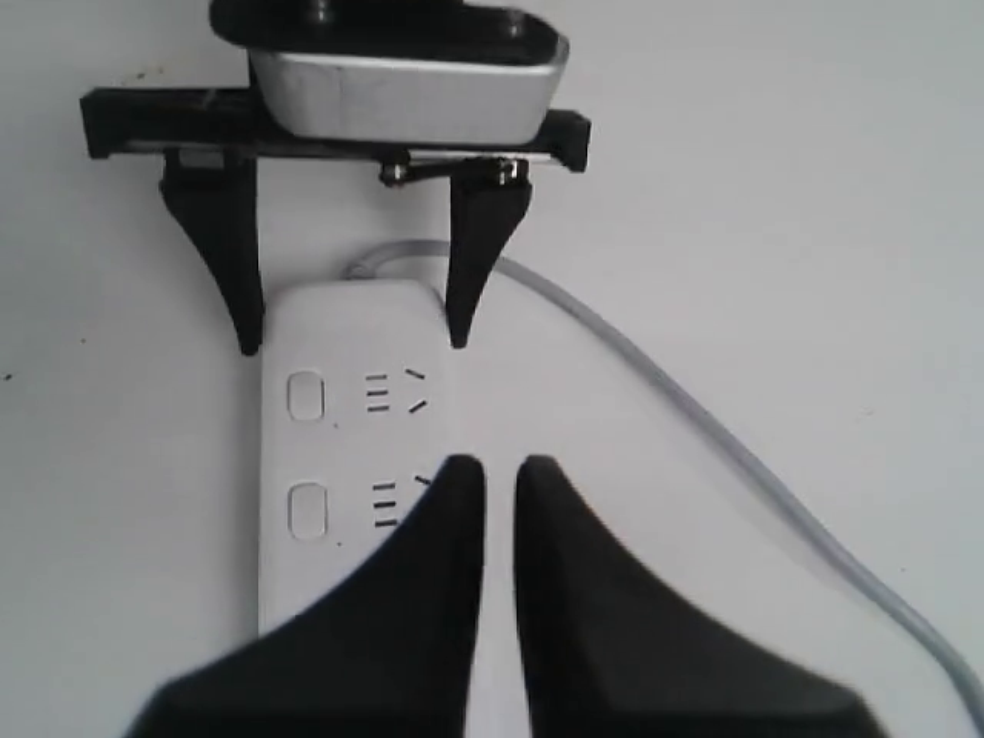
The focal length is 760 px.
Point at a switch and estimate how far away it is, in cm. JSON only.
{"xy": [309, 498], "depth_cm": 26.0}
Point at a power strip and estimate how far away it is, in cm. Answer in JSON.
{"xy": [357, 352], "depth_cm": 29.2}
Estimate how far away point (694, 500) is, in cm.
31.4
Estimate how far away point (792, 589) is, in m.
0.302
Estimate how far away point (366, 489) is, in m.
0.266
